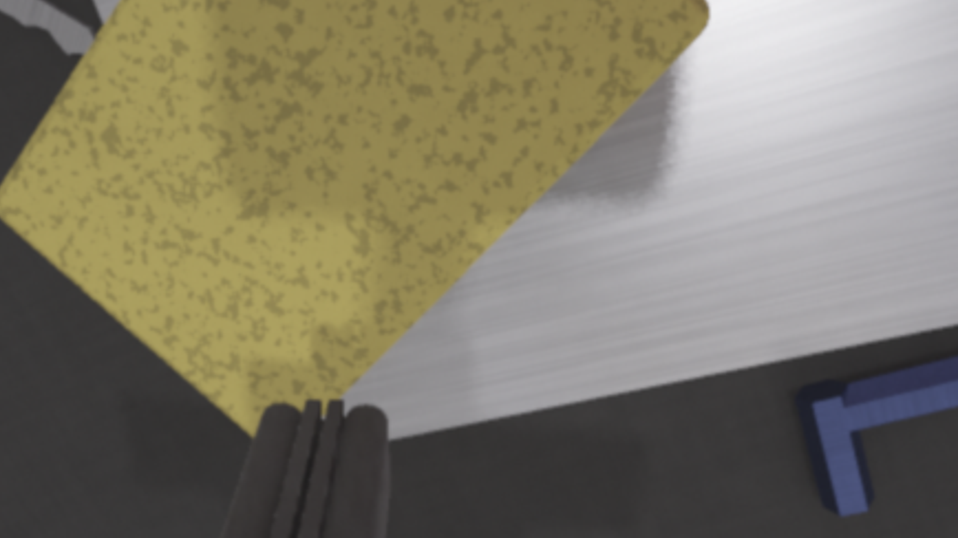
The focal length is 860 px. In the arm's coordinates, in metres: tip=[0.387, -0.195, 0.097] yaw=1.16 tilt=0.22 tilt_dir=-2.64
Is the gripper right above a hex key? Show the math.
Hex key: pixel (948, 384)
Where the gripper would land: (397, 340)
Error right in the picture ≈ 0.097 m
Error up in the picture ≈ -0.007 m
Picture right, in the arm's axes = (cos(yaw), sin(yaw)) = (cos(1.16), sin(1.16)) = (0.399, 0.917)
Picture up, in the arm's axes = (-sin(yaw), cos(yaw)) = (-0.917, 0.399)
Move = error right × picture right + error up × picture up = 0.097 × (0.399, 0.917) + (-0.007) × (-0.917, 0.399) = (0.045, 0.086) m
Goal = tip + move = (0.387, -0.195) + (0.045, 0.086) = (0.432, -0.109) m
Distance to move = √(0.045² + 0.086²) = 0.097 m
Lined up (within 0.02 m)? 0.097 ≥ 0.02, so no
